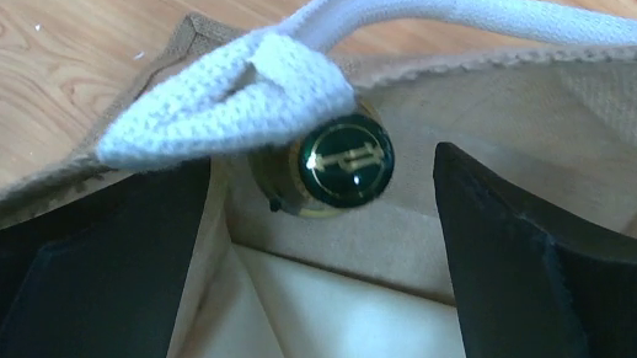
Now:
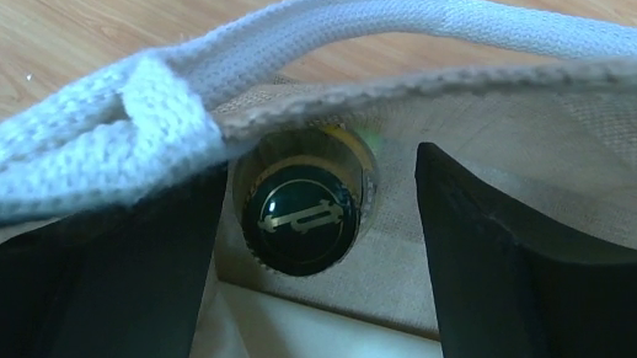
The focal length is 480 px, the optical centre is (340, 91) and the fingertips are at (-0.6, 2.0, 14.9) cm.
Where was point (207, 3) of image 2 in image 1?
out of view
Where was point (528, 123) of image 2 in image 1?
[523, 96]
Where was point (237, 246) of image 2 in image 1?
[246, 208]
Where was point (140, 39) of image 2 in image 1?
out of view
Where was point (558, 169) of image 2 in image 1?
[544, 141]
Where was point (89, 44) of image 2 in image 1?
out of view
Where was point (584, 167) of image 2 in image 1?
[569, 140]
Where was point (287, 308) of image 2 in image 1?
[290, 267]
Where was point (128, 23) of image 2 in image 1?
out of view
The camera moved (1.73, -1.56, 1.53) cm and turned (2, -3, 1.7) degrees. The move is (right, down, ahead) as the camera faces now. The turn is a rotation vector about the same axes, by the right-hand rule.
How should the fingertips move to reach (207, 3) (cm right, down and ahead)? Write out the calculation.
Same point in image 1: out of view, so can't triangulate
Depth by eye ≈ 30.4 cm
Right of the camera = (x - centre x) · depth / focal length = (207 - 340) · 30.4 / 480 = -8.4 cm
Down from the camera = (y - centre y) · depth / focal length = (3 - 91) · 30.4 / 480 = -5.6 cm
Offset = (right, down, depth) - fingertips = (-8.4, -5.6, 30.4) - (-0.6, 2.0, 14.9) = (-7.8, -7.6, 15.5) cm
Would closing now pinch that exact spot? no
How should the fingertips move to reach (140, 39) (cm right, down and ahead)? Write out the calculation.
Same point in image 1: out of view, so can't triangulate
Depth by eye ≈ 29.8 cm
Right of the camera = (x - centre x) · depth / focal length = (140 - 340) · 29.8 / 480 = -12.4 cm
Down from the camera = (y - centre y) · depth / focal length = (39 - 91) · 29.8 / 480 = -3.2 cm
Offset = (right, down, depth) - fingertips = (-12.4, -3.2, 29.8) - (-0.6, 2.0, 14.9) = (-11.8, -5.2, 14.9) cm
Would closing now pinch that exact spot? no
